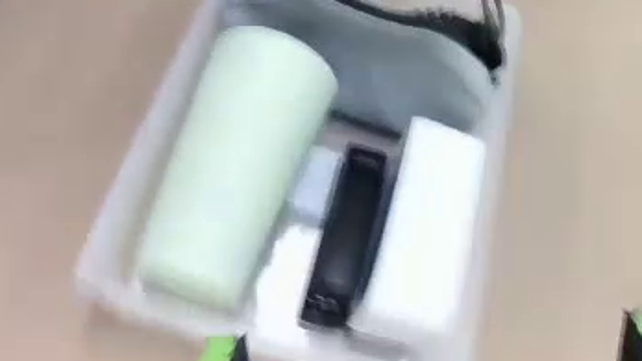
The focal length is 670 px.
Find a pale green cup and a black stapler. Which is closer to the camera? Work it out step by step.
Pale green cup: at (234, 161), depth ~ 36.2 cm
Black stapler: at (346, 234), depth ~ 41.3 cm
Depths: 36.2 < 41.3
Closer to the camera: pale green cup
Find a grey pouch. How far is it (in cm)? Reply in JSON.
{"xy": [383, 67], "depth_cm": 42.4}
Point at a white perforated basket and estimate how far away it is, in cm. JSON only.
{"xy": [148, 184], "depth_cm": 36.7}
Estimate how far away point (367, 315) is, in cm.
35.5
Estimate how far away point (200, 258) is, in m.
0.342
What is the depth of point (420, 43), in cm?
41.8
